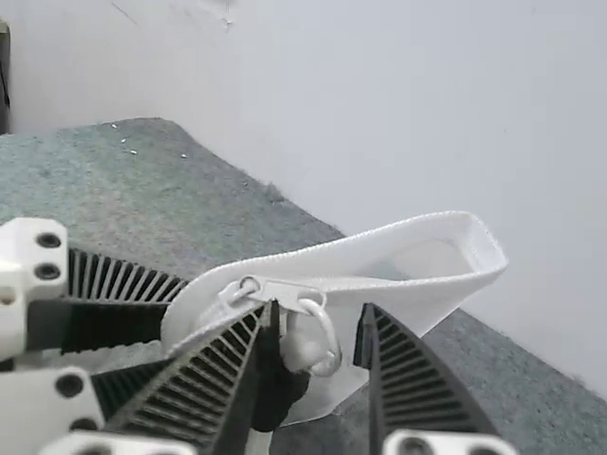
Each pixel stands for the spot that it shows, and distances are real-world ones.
[INFO] d(the spot at (307,167), the spot at (82,112)): 576 mm.
[INFO] closer to viewer the spot at (82,112) vs the spot at (522,203): The spot at (522,203).
[INFO] straight-line distance the spot at (196,239) to the spot at (214,100): 262 mm.
